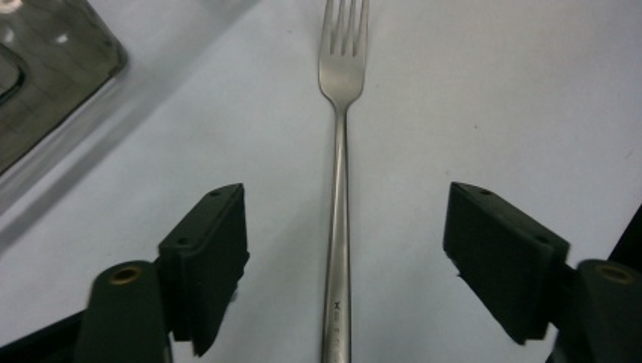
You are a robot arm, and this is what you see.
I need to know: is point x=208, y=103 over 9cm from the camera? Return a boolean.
true
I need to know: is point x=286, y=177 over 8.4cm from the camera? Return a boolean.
true
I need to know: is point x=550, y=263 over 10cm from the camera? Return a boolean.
false
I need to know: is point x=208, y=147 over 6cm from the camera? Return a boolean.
true
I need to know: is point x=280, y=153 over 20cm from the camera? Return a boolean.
false
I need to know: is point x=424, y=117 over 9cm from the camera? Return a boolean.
true
